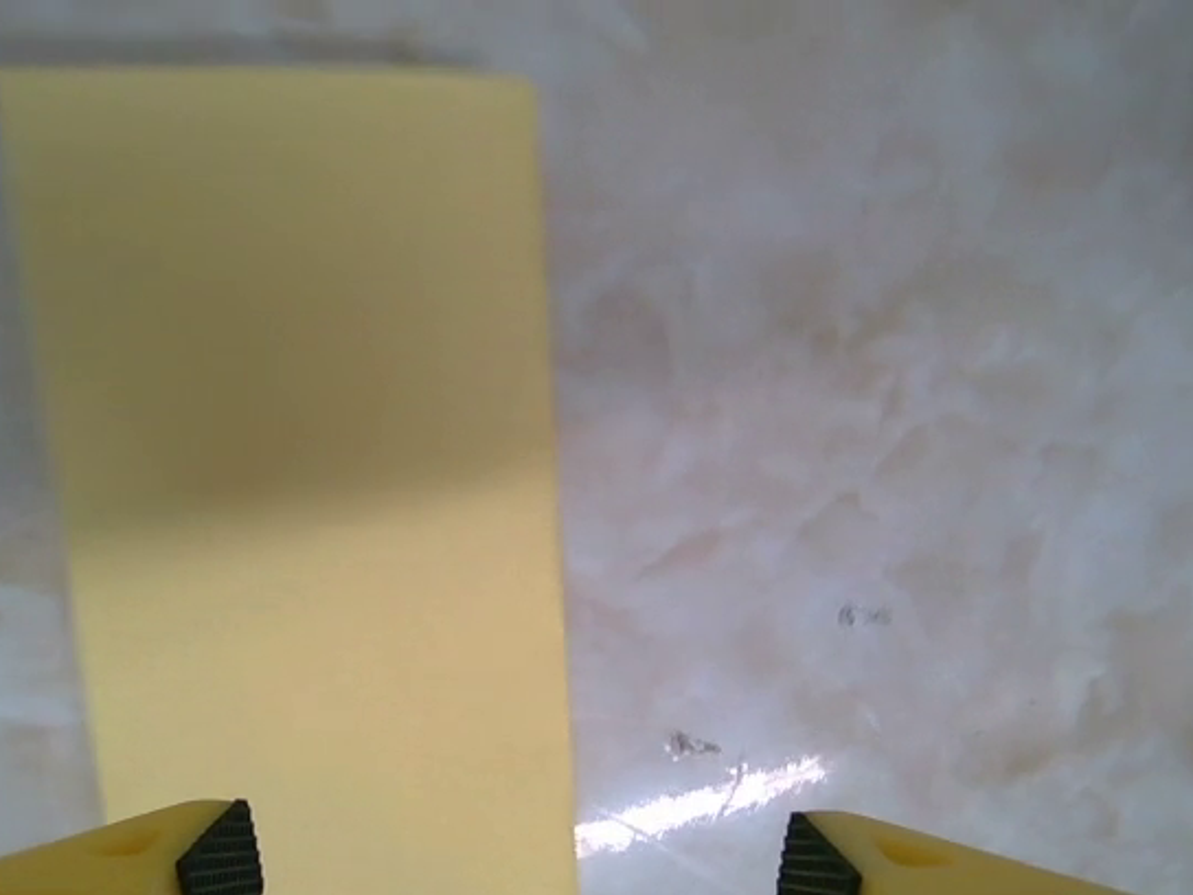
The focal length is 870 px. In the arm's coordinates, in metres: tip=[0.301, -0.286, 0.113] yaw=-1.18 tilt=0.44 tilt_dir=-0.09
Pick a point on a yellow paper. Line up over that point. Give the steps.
Yellow paper: pixel (281, 264)
Going straight down, the gripper lands at: (427, 665)
Gap right in the picture ≈ -0.029 m
Gap up in the picture ≈ 0.083 m
Picture right, in the arm's axes = (cos(yaw), sin(yaw)) = (cos(-1.18), sin(-1.18)) = (0.381, -0.925)
Picture up, in the arm's axes = (-sin(yaw), cos(yaw)) = (0.925, 0.381)
Move = gap right × picture right + gap up × picture up = -0.029 × (0.381, -0.925) + 0.083 × (0.925, 0.381) = (0.066, 0.058) m
New position = tip + move = (0.301, -0.286) + (0.066, 0.058) = (0.367, -0.228) m
Distance to move = √(0.066² + 0.058²) = 0.088 m
Lined up before moving (within 0.02 m)? 0.088 ≥ 0.02, so no
